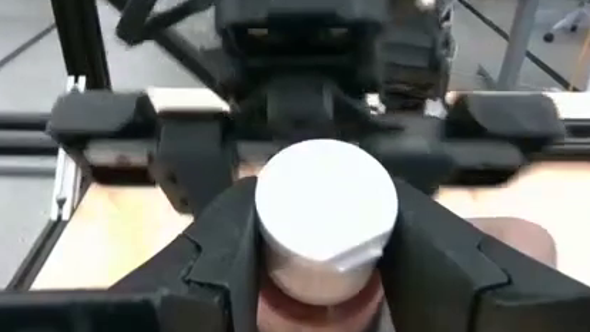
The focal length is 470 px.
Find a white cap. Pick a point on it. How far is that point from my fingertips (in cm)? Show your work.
Where the fingertips would meet: at (315, 197), depth ≈ 10.9 cm
White cap: at (327, 194), depth ≈ 8.6 cm
Ahead = object depth - fingertip depth = 8.6 - 10.9 = -2.3 cm
Right of the fingertips ≈ 0.0 cm
Down from the fingertips ≈ -0.5 cm
Total distance = sqrt(ahead^2 + right^2 + down^2) = sqrt((-2.3)^2 + 0.0^2 + (-0.5)^2) = 2.4 cm
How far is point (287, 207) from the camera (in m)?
0.084
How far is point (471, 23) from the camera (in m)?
3.361
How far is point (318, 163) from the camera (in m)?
0.089
